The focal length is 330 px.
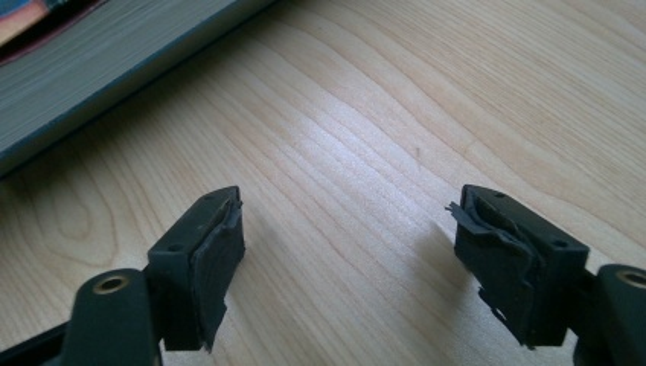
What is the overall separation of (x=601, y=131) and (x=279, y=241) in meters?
0.13

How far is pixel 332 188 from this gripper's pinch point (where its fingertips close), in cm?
0.8

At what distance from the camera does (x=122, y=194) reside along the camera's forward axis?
11.4 cm

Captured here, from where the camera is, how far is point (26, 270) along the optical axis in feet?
0.33

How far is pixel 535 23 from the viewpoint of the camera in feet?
0.51

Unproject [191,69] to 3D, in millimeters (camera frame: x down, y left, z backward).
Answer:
(-48, 56, -140)

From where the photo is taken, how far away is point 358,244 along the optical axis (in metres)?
0.11

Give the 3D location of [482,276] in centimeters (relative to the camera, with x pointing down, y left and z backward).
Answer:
(2.2, -3.8, -7.9)

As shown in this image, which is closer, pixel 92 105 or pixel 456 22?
pixel 92 105

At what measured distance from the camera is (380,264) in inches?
4.09

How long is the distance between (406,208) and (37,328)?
0.12 meters

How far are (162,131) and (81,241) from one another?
0.05m

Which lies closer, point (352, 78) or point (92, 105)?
point (92, 105)

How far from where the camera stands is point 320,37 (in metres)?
0.15

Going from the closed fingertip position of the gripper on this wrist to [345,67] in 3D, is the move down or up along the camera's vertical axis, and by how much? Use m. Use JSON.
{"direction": "up", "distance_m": 0.056}

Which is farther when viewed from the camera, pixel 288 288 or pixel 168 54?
pixel 168 54

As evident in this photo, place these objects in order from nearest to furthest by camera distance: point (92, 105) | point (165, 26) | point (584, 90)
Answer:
point (165, 26), point (92, 105), point (584, 90)

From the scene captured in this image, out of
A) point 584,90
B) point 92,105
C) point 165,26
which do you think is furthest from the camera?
point 584,90

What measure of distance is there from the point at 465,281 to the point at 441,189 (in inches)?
1.24

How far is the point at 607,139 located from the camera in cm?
12.7

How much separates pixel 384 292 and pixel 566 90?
0.380 feet

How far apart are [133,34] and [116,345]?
8.0cm

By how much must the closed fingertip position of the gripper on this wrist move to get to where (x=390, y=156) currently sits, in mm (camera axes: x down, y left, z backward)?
(-16, -16, -10)

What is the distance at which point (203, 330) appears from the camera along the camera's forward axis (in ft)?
0.21

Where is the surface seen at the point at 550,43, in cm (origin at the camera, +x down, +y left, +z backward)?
(-6.4, -10.4, -15.0)

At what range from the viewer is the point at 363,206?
113mm

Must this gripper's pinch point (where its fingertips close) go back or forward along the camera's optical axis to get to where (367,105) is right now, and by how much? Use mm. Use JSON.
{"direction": "forward", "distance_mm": 20}
